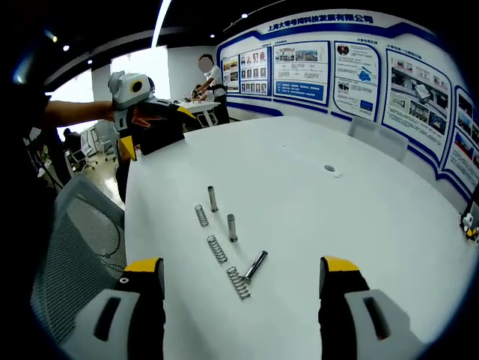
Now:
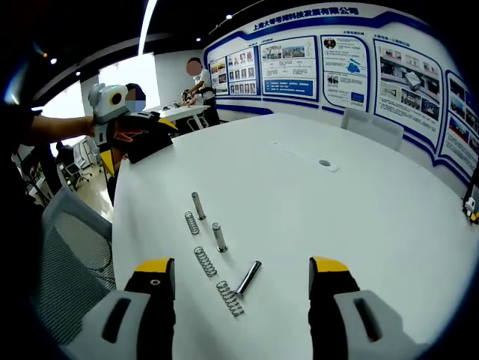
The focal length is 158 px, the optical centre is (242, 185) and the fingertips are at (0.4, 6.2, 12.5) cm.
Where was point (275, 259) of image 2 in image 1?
[280, 251]
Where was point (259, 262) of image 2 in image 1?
[266, 251]
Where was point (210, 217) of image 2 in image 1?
[222, 210]
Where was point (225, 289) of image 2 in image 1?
[235, 274]
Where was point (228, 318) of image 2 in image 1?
[236, 300]
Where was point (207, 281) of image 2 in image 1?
[218, 267]
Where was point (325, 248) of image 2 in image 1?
[331, 247]
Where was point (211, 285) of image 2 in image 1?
[221, 270]
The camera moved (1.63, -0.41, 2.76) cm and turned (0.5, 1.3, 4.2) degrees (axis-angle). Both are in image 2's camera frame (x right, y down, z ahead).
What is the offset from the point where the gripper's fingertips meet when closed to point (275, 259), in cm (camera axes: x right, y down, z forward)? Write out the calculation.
Match in image 1: (280, 251)
Lens distortion: too large to triangulate
Depth ≈ 21.4 cm
Right of the camera ≈ 5.0 cm
Down from the camera ≈ 11.0 cm
Offset = (right, down, depth) − fingertips = (5.0, 11.0, 21.4) − (0.4, 6.2, 12.5) = (4.6, 4.8, 8.9) cm
If I closed now, would that point be between the fingertips? no
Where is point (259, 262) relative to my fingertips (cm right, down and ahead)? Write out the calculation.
Match in image 1: (266, 251)
Lens distortion: too large to triangulate
Depth ≈ 20.6 cm
Right of the camera ≈ 2.5 cm
Down from the camera ≈ 10.9 cm
Offset = (right, down, depth) − fingertips = (2.5, 10.9, 20.6) − (0.4, 6.2, 12.5) = (2.1, 4.7, 8.1) cm
If I closed now, would that point be between the fingertips? no
